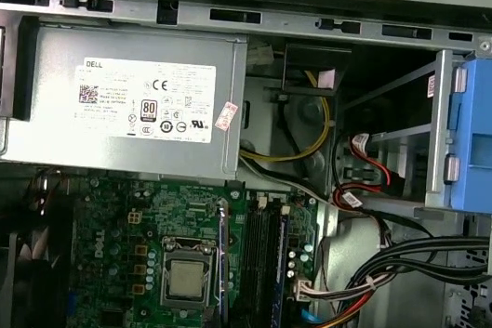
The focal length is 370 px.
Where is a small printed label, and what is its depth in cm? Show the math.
Location: (228, 112)
Edge pixels: (220, 128), (232, 104)
Size in pixels = √((232 - 220)² + (128 - 104)²) = 27 px
Real size ≈ 1.5 cm
Distance = focal length · real size / size in pixels = 370 · 1.5 / 27 = 20.6 cm
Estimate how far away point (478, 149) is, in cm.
19.4
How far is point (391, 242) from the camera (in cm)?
30.8
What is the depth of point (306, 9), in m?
0.192
